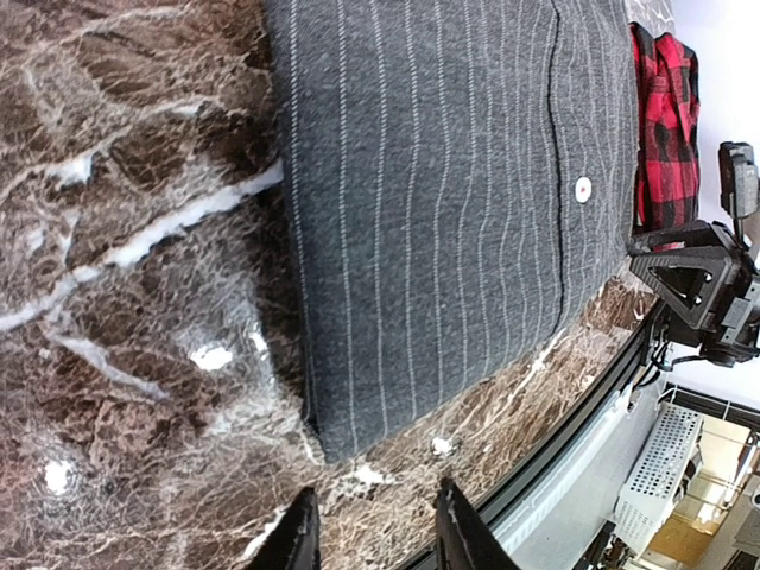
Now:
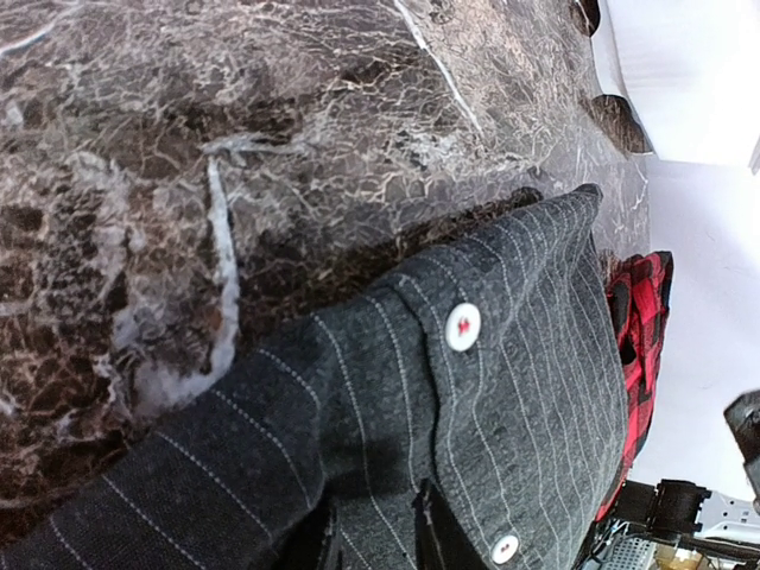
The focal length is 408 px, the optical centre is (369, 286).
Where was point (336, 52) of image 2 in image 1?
out of view
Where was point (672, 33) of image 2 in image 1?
out of view
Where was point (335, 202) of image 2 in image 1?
out of view
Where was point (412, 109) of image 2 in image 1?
out of view
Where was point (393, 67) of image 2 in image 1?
out of view
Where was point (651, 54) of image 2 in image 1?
out of view
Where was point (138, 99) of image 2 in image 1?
out of view
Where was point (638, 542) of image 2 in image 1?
[684, 415]
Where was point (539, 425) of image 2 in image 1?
out of view
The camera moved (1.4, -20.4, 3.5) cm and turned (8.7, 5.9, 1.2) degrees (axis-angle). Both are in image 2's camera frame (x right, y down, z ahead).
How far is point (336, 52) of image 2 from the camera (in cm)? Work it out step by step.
Same point in image 1: out of view, so can't triangulate
Depth ≈ 9.4 cm
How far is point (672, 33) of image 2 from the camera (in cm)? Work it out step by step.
Same point in image 1: out of view, so can't triangulate
Depth ≈ 21.5 cm
